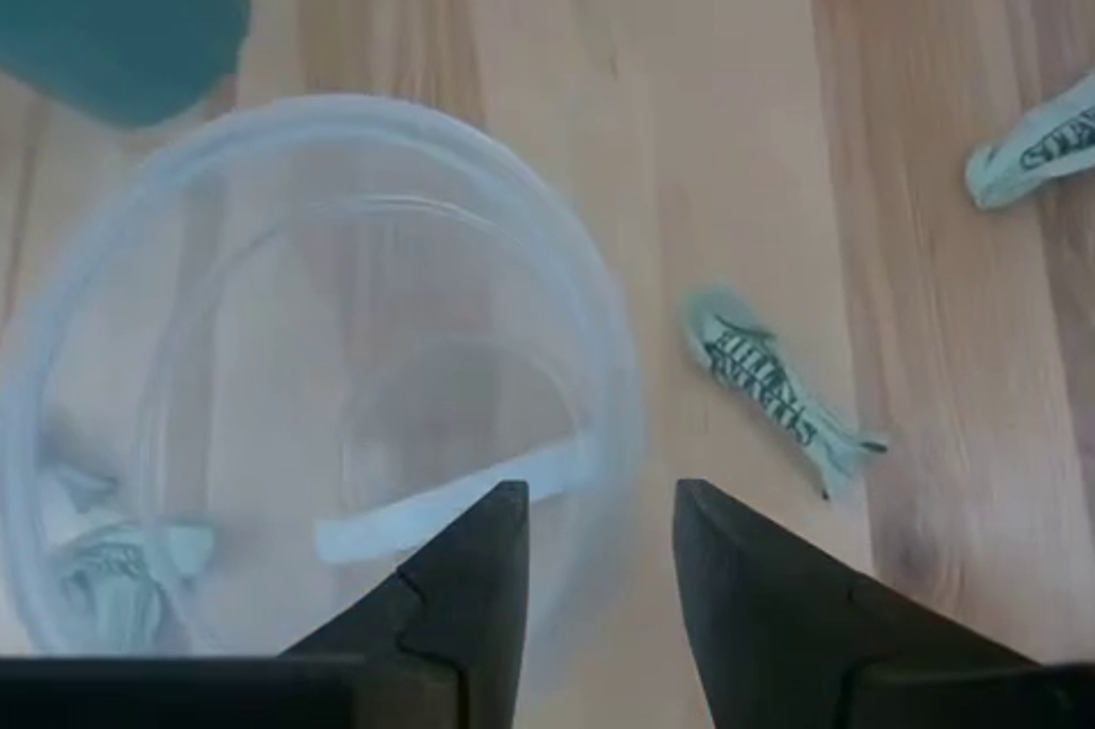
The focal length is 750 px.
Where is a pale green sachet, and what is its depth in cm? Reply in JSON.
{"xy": [736, 345], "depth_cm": 17.6}
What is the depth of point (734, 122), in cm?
19.5
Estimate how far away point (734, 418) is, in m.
0.180
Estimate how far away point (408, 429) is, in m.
0.202
